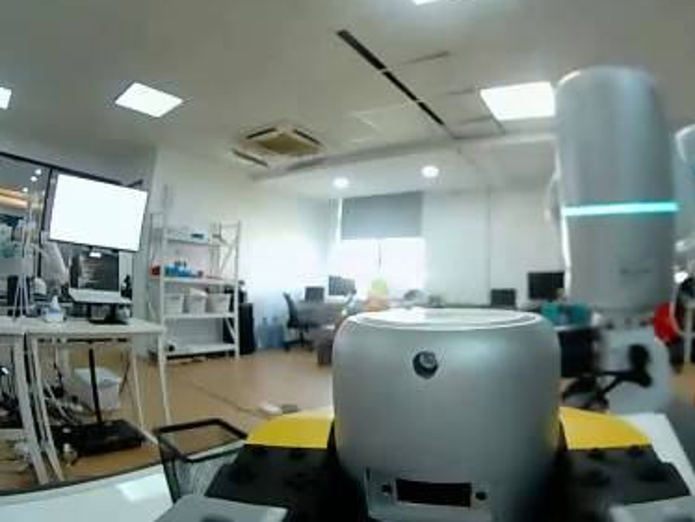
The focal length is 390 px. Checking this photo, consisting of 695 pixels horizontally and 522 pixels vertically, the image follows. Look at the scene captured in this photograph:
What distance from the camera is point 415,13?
2078mm

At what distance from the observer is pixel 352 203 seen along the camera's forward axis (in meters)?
6.15

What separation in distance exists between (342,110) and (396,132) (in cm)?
77.4

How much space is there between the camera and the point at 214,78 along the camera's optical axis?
3.00 meters

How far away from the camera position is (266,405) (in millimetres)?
3085

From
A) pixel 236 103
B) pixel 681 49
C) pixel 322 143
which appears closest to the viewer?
pixel 681 49

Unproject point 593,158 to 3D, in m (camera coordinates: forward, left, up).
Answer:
(0.231, -0.170, 0.073)

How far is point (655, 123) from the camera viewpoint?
0.683ft

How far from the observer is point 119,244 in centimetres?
204.6

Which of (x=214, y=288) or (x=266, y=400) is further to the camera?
(x=214, y=288)

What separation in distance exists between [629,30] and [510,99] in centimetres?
129.8

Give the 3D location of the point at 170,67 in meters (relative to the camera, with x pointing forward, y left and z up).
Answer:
(2.774, 1.586, 1.522)

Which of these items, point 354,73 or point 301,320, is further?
point 301,320

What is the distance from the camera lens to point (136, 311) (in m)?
4.54

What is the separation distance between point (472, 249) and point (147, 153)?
4679 millimetres

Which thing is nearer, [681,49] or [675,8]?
[675,8]

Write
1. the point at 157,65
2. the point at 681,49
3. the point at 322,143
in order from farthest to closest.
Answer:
the point at 322,143, the point at 157,65, the point at 681,49

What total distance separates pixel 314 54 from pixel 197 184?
3026 mm

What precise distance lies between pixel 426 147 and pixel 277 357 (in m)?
3.31

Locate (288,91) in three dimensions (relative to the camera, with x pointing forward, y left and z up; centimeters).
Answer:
(324.1, 58.2, 145.6)

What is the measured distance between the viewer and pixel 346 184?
18.606ft

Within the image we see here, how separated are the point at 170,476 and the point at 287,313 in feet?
19.59

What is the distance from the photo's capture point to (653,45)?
1.77 meters
